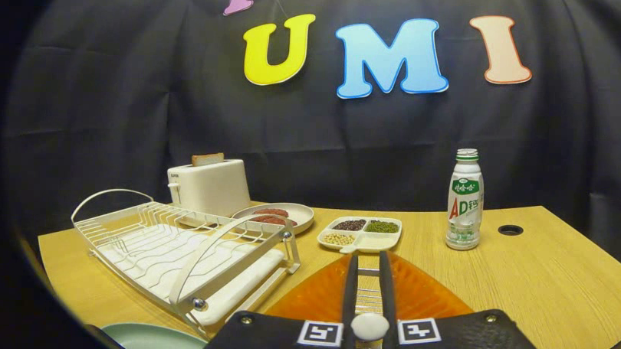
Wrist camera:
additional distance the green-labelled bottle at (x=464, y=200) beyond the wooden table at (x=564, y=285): 0.181 m
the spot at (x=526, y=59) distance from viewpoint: 0.474 m
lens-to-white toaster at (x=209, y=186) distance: 0.590 m
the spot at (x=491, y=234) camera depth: 0.394 m
